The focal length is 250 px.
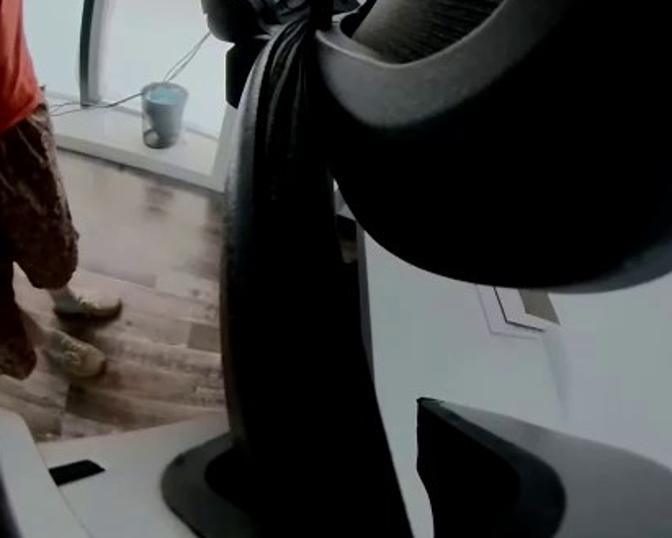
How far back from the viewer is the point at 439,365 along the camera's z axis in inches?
11.91

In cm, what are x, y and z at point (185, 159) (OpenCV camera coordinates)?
(-80.1, -57.1, 115.0)

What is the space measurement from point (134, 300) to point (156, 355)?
0.762 feet

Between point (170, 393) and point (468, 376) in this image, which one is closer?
point (468, 376)

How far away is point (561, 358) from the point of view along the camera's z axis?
41.5 centimetres

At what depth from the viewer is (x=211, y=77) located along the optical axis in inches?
45.07

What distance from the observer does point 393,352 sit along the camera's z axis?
288mm

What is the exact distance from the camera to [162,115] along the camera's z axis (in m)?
0.98

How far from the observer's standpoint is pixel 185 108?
3.615 feet

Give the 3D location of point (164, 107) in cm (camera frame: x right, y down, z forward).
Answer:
(-84.0, -76.8, 94.6)

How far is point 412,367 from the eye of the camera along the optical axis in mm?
288

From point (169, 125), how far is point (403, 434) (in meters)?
1.53

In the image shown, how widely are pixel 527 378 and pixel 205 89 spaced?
1.84 m

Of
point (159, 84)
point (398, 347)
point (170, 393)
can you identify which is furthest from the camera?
point (159, 84)

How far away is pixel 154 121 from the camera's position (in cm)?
99.0

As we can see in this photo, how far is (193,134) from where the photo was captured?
1237mm

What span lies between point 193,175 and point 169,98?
411mm

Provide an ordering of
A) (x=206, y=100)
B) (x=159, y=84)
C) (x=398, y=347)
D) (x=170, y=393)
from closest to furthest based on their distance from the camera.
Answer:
(x=398, y=347) < (x=170, y=393) < (x=159, y=84) < (x=206, y=100)

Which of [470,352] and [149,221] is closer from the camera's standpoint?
[470,352]

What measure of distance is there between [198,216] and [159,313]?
0.52m

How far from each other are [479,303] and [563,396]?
33.6 cm

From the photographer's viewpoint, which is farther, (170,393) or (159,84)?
(159,84)

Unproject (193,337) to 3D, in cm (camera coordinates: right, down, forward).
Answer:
(-53.6, 25.5, 85.5)
